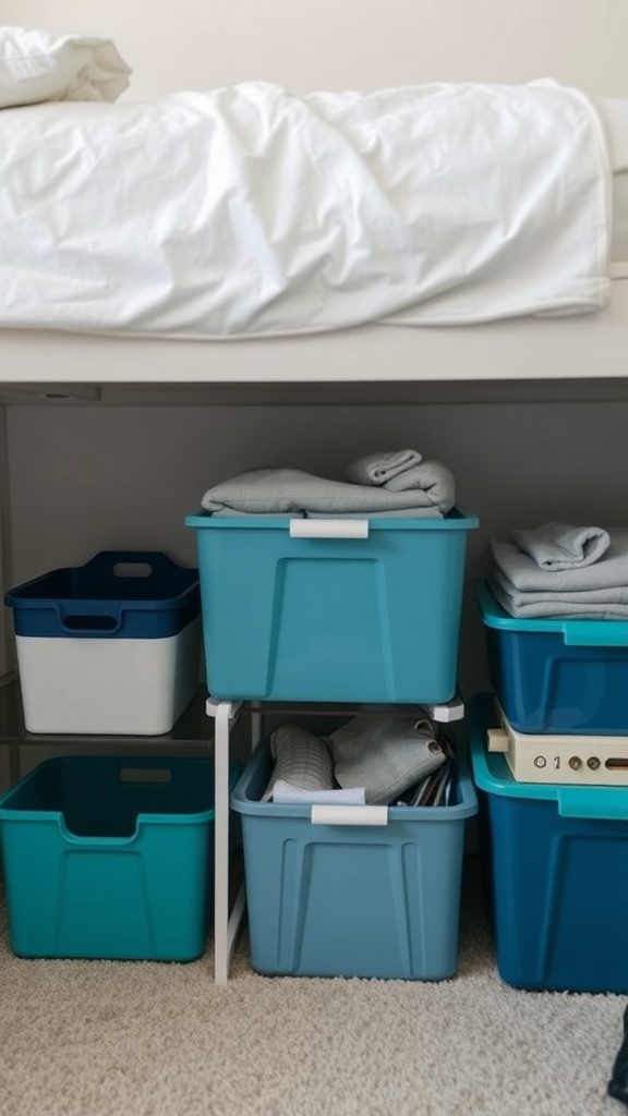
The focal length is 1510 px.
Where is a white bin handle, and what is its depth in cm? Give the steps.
Pixel: (328, 528)
Edge pixels: (290, 528), (367, 528)
Apparent size = 367 - 290 = 77 px
True size: about 11.2 cm
Depth = focal length * true size / apparent size = 1510 * 11.2 / 77 = 219.6 cm
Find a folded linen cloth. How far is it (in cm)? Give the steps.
Pixel: (313, 496)
Edge pixels: (206, 494), (449, 505)
Apparent size = sqrt((449 - 206)^2 + (505 - 494)^2) = 243 px
True size: about 36.2 cm
Depth = focal length * true size / apparent size = 1510 * 36.2 / 243 = 224.9 cm
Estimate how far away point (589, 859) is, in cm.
224.4
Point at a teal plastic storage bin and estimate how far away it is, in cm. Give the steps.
Pixel: (330, 607)
Edge pixels: (201, 605), (460, 607)
Apparent size = sqrt((460 - 201)^2 + (607 - 605)^2) = 259 px
True size: about 38.7 cm
Depth = focal length * true size / apparent size = 1510 * 38.7 / 259 = 225.6 cm
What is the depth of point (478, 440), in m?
2.686
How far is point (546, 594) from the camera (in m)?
2.225
